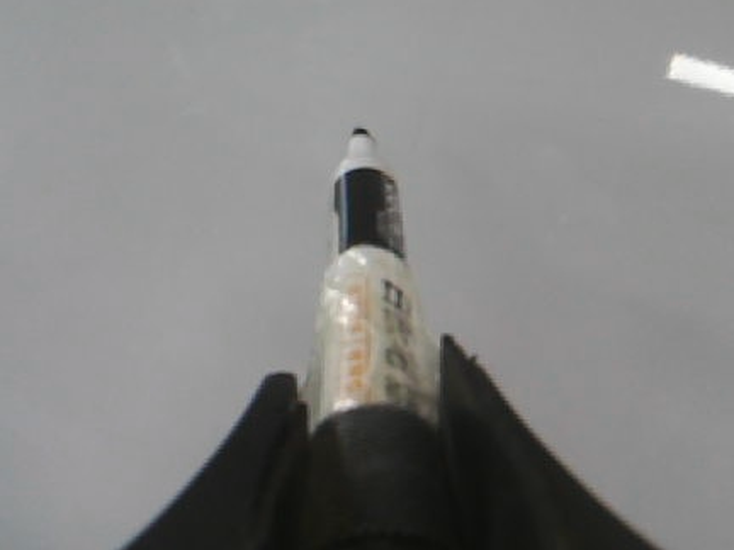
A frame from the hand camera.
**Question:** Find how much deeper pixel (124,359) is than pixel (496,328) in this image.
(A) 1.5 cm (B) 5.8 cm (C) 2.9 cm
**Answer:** B

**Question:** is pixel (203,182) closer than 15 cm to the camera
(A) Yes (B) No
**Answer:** B

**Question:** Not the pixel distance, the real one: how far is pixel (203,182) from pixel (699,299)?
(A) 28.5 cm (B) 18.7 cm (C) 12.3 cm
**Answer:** B

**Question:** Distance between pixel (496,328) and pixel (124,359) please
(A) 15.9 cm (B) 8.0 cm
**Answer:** A

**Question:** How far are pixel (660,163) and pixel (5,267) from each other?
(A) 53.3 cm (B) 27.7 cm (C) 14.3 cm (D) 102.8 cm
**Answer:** B

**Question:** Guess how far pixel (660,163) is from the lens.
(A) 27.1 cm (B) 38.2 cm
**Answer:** A

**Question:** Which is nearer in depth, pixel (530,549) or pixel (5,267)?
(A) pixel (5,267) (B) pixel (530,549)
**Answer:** B

